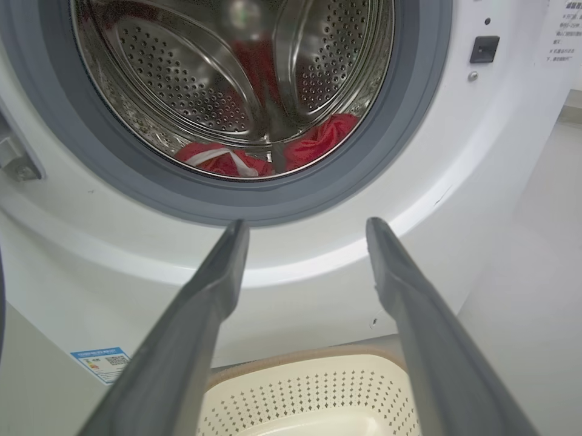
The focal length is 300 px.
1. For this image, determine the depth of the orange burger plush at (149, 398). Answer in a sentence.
This photo doesn't show any orange burger plush.
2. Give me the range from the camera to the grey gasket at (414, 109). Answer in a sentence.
From the viewpoint of this photo, the grey gasket at (414, 109) is 27.4 centimeters away.
